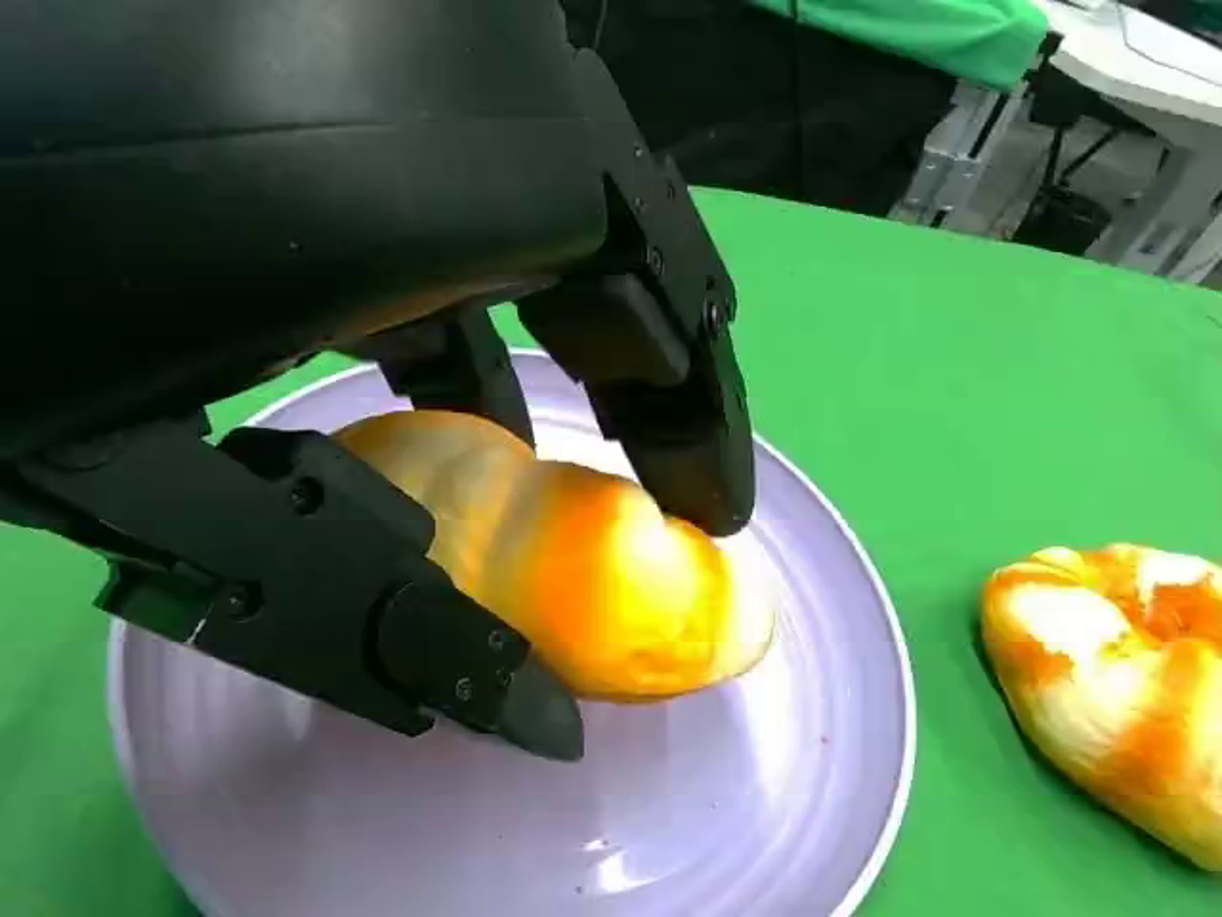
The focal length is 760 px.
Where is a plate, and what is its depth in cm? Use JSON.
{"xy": [739, 797], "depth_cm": 18.8}
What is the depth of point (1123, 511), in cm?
31.9
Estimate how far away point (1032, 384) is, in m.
0.38
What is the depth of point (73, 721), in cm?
17.3
